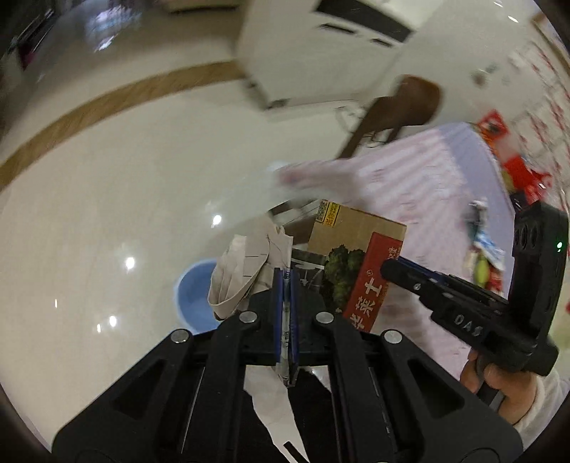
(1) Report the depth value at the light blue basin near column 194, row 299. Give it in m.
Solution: 0.700 meters
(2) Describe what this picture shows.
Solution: A black hand-held gripper is in front of a few items, including a brown and red package with a picture of something leafy and green, above a shiny pale floor with a blue basin on it and a cloth-covered table to the right.
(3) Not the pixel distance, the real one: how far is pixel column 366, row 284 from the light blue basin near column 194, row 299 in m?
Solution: 0.695 meters
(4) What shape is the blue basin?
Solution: The blue basin is round.
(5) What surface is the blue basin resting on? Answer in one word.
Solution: Floor
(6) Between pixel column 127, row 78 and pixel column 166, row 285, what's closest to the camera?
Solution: Pixel column 166, row 285
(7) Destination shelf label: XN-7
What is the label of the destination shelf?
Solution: The destination shelf label is XN-7.
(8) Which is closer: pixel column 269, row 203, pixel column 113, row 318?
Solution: Pixel column 113, row 318
